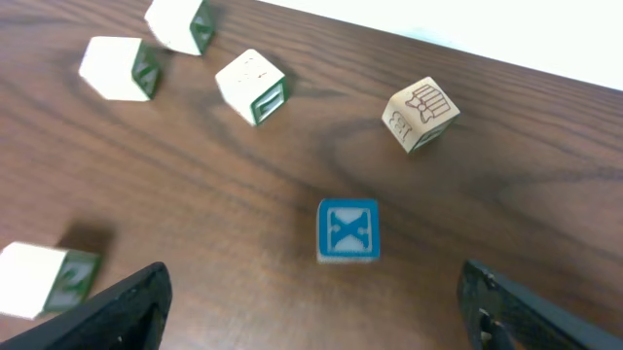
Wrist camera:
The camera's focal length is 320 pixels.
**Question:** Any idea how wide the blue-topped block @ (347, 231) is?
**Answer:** approximately 31 millimeters

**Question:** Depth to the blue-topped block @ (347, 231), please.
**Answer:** approximately 159 millimeters

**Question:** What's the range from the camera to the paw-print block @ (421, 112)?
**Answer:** approximately 185 millimeters

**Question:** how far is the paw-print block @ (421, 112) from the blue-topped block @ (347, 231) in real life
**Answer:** approximately 84 millimeters

